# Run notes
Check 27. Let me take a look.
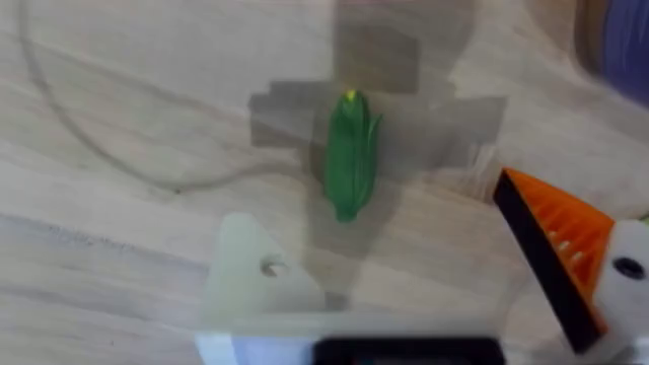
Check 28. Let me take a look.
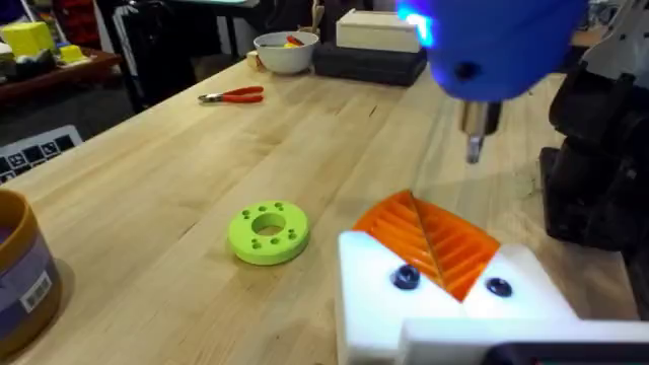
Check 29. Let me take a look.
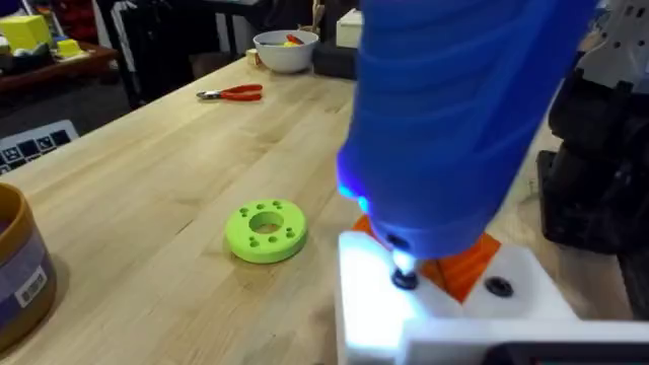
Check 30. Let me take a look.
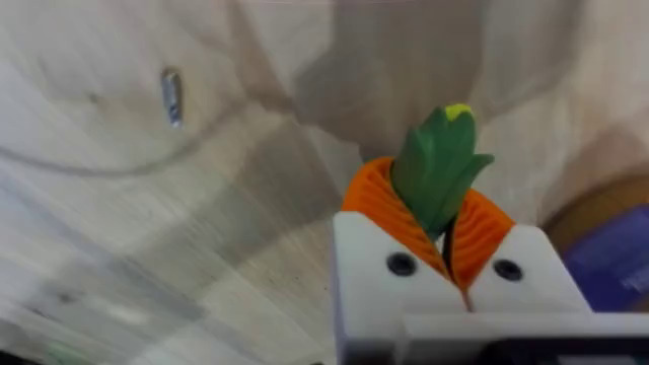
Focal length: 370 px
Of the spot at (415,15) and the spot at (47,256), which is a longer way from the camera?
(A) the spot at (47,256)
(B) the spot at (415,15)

A

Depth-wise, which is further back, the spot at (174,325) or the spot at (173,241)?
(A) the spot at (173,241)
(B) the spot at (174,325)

B

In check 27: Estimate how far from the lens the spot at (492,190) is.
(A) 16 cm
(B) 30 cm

B

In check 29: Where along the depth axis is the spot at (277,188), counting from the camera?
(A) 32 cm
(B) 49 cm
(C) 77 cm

B

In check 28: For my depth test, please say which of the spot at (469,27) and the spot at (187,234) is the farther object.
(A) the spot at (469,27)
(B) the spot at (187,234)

B

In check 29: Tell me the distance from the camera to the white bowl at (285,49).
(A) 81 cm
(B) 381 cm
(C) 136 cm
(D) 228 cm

A

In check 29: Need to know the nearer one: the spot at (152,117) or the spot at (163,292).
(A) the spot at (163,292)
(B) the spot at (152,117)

A

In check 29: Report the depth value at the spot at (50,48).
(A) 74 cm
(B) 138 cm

B

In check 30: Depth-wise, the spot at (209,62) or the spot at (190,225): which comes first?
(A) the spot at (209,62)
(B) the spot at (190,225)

A

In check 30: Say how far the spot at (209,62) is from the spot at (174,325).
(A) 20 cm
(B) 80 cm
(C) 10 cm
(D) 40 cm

A

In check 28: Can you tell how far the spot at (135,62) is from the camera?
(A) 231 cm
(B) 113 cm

A

